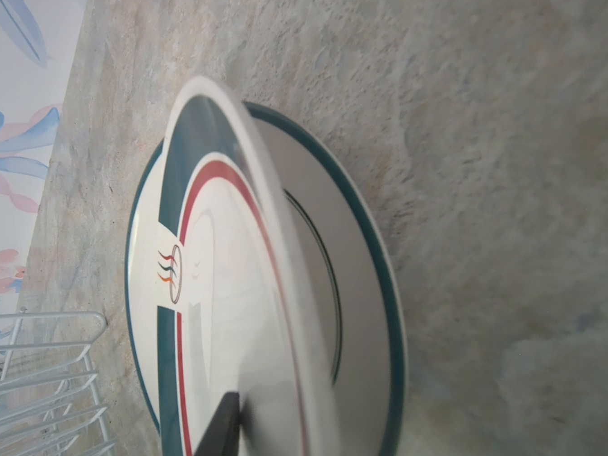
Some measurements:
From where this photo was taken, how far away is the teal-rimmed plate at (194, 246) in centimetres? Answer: Looks like 12.7cm.
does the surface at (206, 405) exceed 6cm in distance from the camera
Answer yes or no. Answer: yes
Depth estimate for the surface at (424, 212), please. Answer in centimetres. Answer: Looks like 10.1cm.
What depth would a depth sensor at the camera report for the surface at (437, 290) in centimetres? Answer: Roughly 9.9cm from the viewpoint.
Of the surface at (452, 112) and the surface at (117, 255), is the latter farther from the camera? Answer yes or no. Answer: yes
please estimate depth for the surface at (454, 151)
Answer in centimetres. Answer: The depth is 9.6cm.
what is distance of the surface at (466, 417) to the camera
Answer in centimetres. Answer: Roughly 9.5cm from the viewpoint.
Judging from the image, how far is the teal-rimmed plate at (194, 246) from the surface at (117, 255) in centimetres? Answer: Close to 15.9cm.
